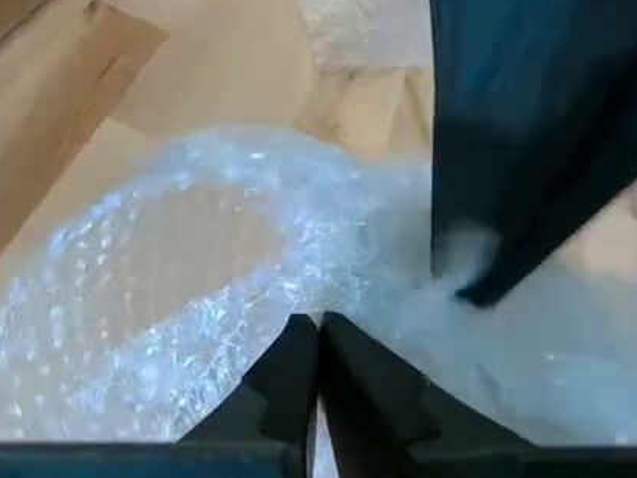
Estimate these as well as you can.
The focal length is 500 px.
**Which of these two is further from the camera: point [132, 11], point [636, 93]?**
point [132, 11]

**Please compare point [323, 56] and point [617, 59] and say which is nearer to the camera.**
point [617, 59]

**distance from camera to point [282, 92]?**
10.1 inches

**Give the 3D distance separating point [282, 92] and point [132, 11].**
3.4 inches

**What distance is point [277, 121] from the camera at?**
9.7 inches

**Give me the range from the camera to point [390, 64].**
11.5 inches

